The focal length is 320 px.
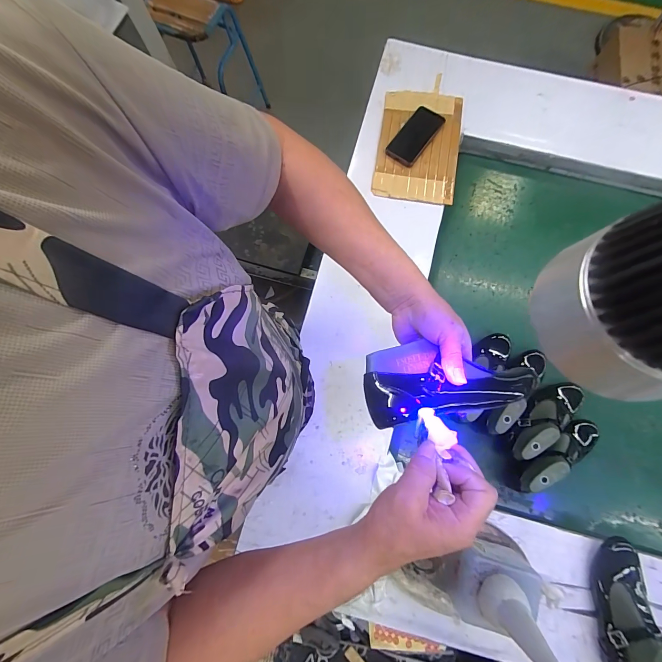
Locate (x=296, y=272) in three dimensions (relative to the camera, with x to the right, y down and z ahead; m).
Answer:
(-0.138, -0.234, 1.303)

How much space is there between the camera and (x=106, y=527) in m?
0.182

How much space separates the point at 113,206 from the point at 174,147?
71 millimetres

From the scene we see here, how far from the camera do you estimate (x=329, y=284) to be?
71.9cm

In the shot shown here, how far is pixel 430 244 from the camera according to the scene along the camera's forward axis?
836 mm

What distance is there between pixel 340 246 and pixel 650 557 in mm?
869

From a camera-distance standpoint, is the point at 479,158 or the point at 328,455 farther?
the point at 479,158

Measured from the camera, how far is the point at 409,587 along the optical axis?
0.576 m

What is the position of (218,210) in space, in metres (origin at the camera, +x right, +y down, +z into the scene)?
(-0.101, -0.108, 0.294)

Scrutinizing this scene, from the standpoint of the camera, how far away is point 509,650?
0.571m

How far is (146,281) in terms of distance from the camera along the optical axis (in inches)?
7.55

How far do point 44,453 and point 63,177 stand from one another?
135 mm

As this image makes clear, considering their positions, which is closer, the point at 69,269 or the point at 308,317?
the point at 69,269

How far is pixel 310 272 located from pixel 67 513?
46.44 inches

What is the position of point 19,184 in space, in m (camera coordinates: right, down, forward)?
(-0.142, -0.067, 0.153)

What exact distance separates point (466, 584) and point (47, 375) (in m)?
0.624

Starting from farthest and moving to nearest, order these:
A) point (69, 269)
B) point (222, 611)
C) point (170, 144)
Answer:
point (222, 611), point (170, 144), point (69, 269)

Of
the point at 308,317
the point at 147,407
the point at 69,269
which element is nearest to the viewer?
the point at 69,269

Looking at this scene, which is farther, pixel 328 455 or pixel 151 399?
pixel 328 455

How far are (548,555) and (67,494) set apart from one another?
0.808 meters

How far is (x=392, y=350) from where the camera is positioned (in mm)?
357

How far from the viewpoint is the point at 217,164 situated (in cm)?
27.0

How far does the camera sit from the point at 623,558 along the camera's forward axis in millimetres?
570
